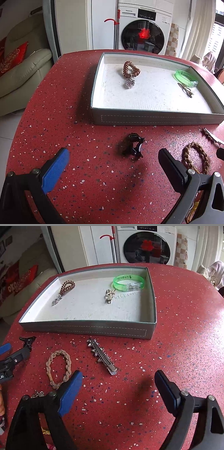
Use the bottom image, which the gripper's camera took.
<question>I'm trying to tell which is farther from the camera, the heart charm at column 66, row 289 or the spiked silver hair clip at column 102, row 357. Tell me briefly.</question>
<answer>Probably the heart charm.</answer>
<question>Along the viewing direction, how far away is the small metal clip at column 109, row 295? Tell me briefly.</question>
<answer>210 millimetres, roughly.</answer>
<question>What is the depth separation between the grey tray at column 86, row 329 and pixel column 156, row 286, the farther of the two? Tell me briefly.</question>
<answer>72 millimetres, approximately.</answer>
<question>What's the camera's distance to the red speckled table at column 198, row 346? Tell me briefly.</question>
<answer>Roughly 129 millimetres.</answer>
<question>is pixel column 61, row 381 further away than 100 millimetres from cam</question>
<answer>yes</answer>
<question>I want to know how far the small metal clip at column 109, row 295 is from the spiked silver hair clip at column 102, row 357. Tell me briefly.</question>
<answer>137 millimetres or so.</answer>
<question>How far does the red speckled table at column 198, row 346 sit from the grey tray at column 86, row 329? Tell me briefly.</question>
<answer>I'd say 181 millimetres.</answer>
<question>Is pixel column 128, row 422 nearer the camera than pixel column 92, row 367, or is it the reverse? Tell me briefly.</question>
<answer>It's pixel column 128, row 422.</answer>
